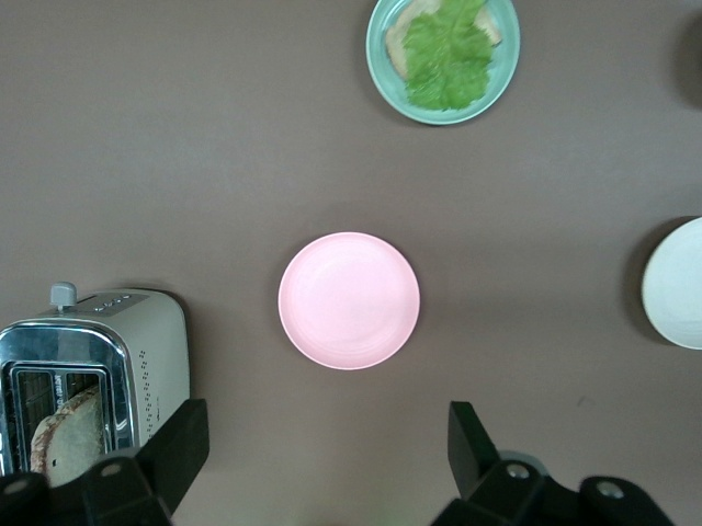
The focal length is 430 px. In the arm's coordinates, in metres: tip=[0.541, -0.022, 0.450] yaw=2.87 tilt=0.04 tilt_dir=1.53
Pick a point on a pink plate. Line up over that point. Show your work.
Pink plate: at (349, 289)
Where the gripper would land: (344, 272)
Offset right in the image ≈ 0.006 m
Offset up in the image ≈ -0.026 m
Image right, in the arm's axes = (cos(yaw), sin(yaw)) = (cos(2.87), sin(2.87)) = (-0.963, 0.268)
Image up, in the arm's axes = (-sin(yaw), cos(yaw)) = (-0.268, -0.963)
Move = offset right * image right + offset up * image up = 0.006 * (-0.963, 0.268) + (-0.026) * (-0.268, -0.963) = (0.001, 0.027) m
Target = tip + move = (0.541, -0.022) + (0.001, 0.027) = (0.542, 0.005) m
Distance to move = sqrt(0.001^2 + 0.027^2) = 0.027 m
Already lined up (within 0.02 m)? 0.027 >= 0.02, so no
